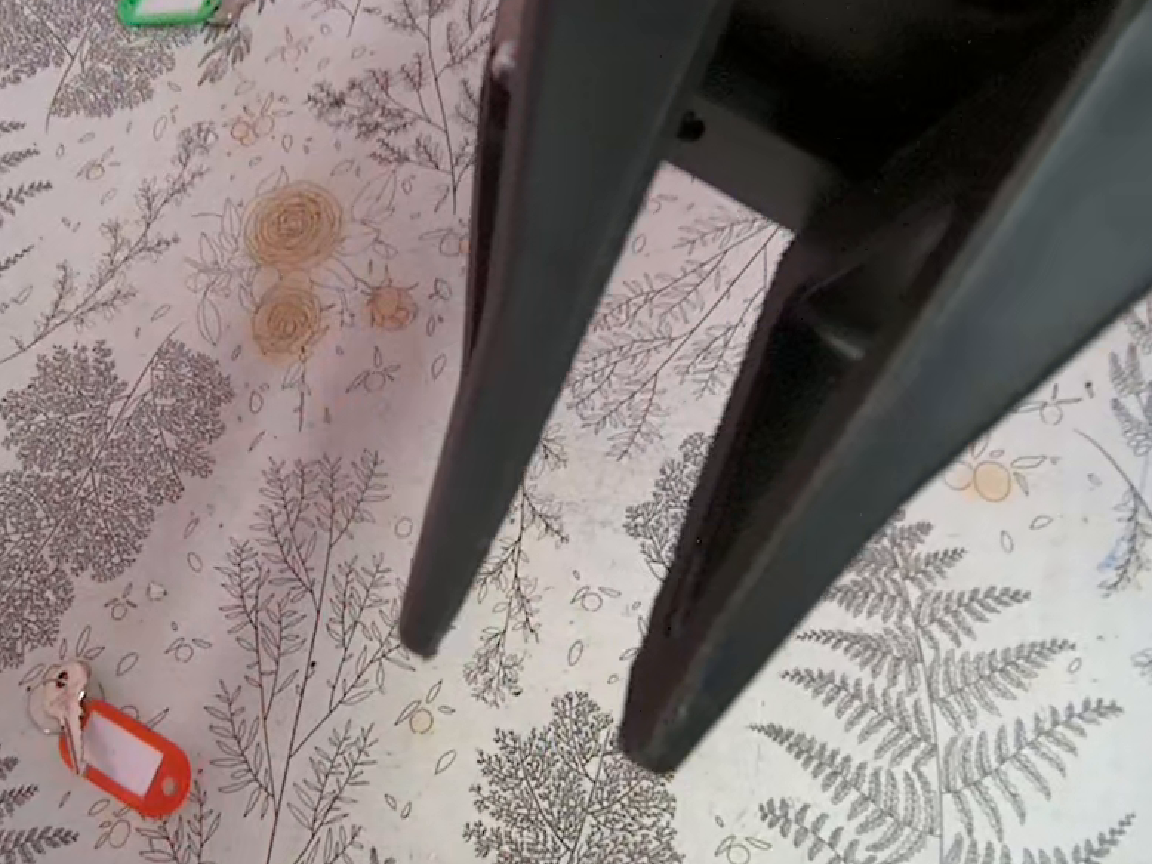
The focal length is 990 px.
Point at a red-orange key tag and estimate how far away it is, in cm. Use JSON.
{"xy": [134, 770], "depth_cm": 31.5}
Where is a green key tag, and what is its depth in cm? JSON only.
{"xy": [163, 5], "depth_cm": 44.0}
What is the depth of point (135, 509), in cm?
35.3
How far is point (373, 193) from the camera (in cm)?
38.9
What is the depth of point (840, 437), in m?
0.094
